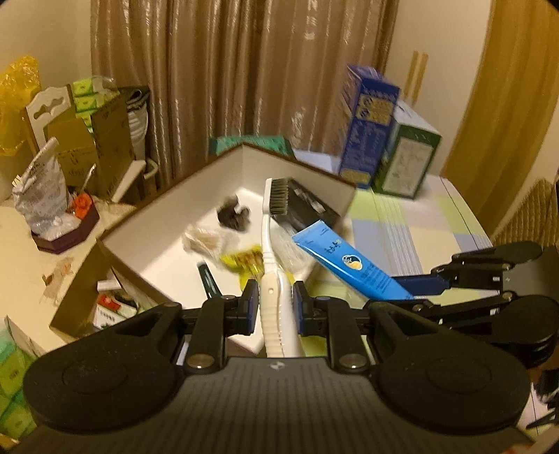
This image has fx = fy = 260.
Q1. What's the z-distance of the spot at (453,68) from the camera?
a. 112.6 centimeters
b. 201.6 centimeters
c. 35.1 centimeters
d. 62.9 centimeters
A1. d

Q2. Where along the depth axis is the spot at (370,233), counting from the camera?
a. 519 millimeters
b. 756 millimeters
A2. a

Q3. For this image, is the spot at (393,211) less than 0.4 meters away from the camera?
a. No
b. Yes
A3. a

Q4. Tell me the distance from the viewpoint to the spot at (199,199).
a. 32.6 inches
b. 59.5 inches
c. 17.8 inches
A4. c

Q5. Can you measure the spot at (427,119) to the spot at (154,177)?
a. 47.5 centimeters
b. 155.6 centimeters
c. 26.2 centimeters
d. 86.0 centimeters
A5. b

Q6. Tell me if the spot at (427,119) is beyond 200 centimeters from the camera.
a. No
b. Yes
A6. a

